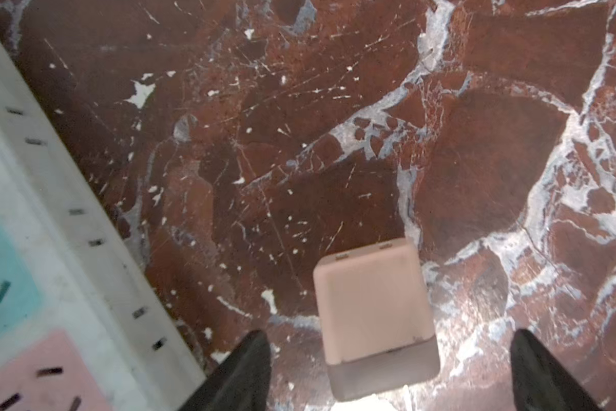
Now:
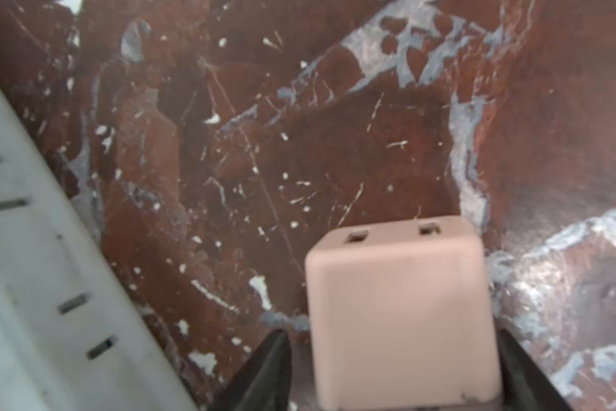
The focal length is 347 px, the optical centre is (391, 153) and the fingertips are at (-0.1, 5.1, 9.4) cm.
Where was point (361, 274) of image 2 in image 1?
[349, 274]
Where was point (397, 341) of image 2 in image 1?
[372, 312]
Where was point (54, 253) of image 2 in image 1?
[124, 277]
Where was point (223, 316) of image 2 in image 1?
[240, 322]
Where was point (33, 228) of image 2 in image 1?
[110, 259]
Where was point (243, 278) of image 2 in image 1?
[256, 292]
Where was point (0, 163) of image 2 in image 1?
[85, 214]
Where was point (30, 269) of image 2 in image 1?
[114, 287]
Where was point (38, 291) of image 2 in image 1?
[120, 301]
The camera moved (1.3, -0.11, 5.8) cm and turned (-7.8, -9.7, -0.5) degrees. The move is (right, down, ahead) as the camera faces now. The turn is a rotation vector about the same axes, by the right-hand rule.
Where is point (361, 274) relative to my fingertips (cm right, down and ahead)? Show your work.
Match in image 1: (349, 274)
Lens distortion: small
With the camera's turn undone = (349, 274) rotated by (7.8, 9.7, 0.5) degrees = (408, 222)
Disparity in y = 222 − 274 = -52 px
Pixels from centre = 222 − 153 = 69 px
Depth = (focal length × move down − pixels from centre × move ahead) / disparity = (347 × (-0.11) − 69 × 5.8) / (-52) = (-38.17 − 400.2) / (-52) = -438.37 / (-52) = 8.4 cm
Right of the camera ≈ -0.7 cm
Down from the camera ≈ 2.7 cm
Offset = (right, down, depth) − fingertips = (-0.7, 2.7, 8.4) − (-0.1, 5.1, 9.4) = (-0.6, -2.4, -1.0) cm
Would closing now pinch that exact spot? no
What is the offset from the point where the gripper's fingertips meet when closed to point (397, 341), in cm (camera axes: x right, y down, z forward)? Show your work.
Match in image 1: (372, 312)
Lens distortion: small
With the camera's turn undone = (372, 312) rotated by (7.8, 9.7, 0.5) degrees = (429, 258)
Disparity in y = 258 − 341 = -83 px
Pixels from centre = 258 − 153 = 105 px
Depth = (focal length × move down − pixels from centre × move ahead) / disparity = (347 × (-0.11) − 105 × 5.8) / (-83) = (-38.17 − 609) / (-83) = -647.17 / (-83) = 7.8 cm
Right of the camera ≈ 0.1 cm
Down from the camera ≈ 4.0 cm
Offset = (right, down, depth) − fingertips = (0.1, 4.0, 7.8) − (-0.1, 5.1, 9.4) = (0.2, -1.1, -1.6) cm
Would closing now pinch that exact spot? maybe
